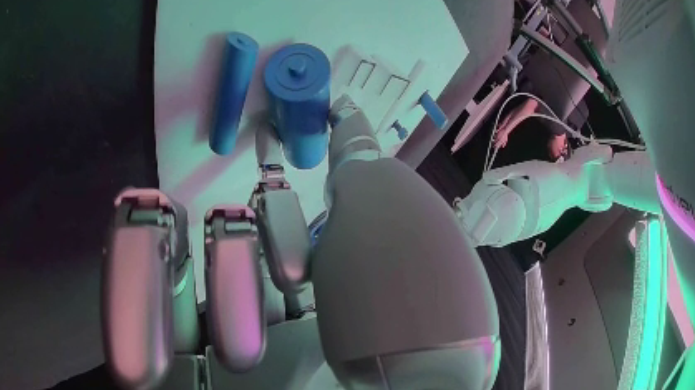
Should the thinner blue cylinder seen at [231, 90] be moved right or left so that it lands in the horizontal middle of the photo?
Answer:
right
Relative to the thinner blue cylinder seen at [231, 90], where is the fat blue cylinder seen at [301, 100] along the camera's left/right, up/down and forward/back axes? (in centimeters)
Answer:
3 cm to the right, then 0 cm down, then 1 cm forward
